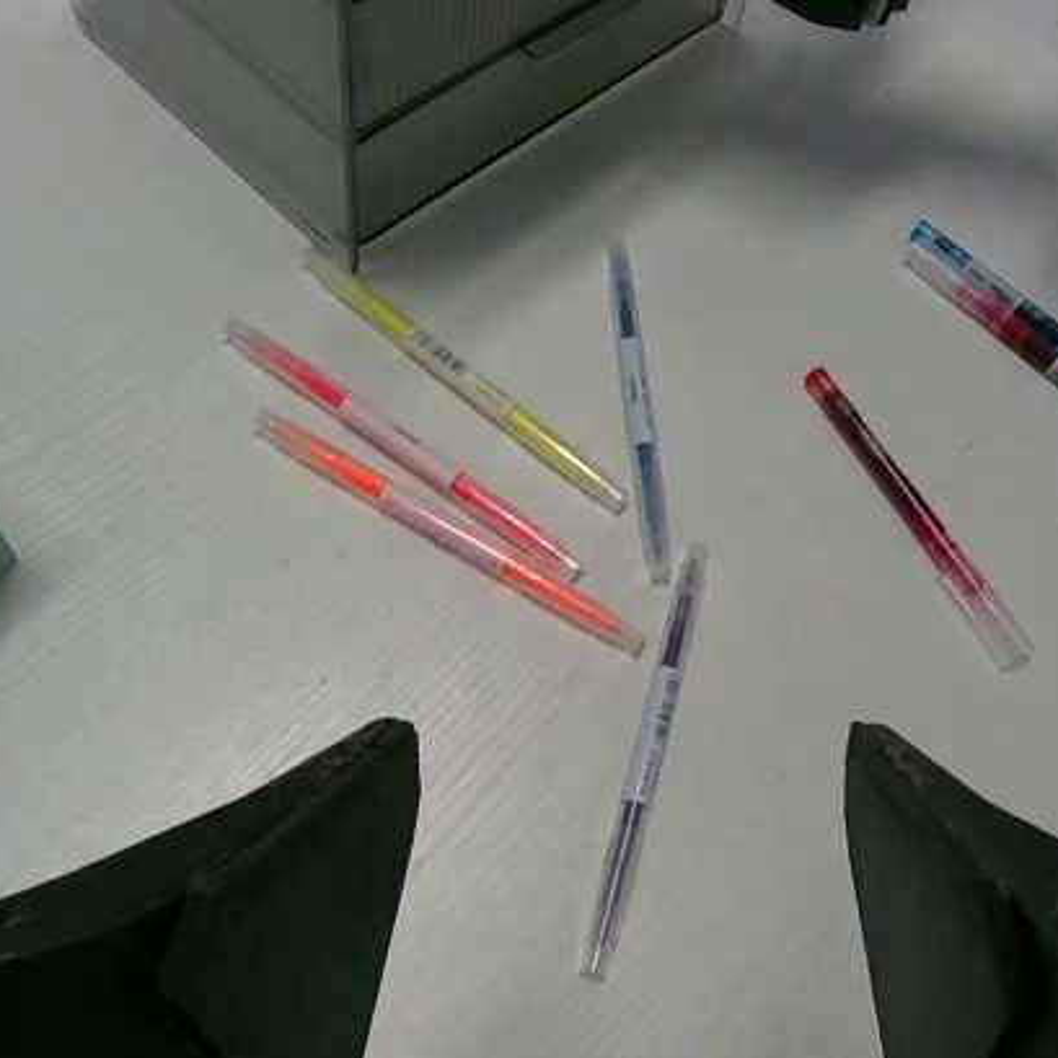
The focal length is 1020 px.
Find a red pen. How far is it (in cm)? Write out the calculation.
Pixel: (1002, 635)
Edges: (808, 373), (1021, 662)
Apparent size = sqrt((1021 - 808)**2 + (662 - 373)**2) = 359 px
True size ~ 14.4 cm
Depth = focal length * true size / apparent size = 1020 * 14.4 / 359 = 40.9 cm
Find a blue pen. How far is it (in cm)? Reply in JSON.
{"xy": [622, 291], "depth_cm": 41.2}
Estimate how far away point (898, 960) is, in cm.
11.3
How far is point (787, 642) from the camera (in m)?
0.370
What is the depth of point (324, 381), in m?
0.358
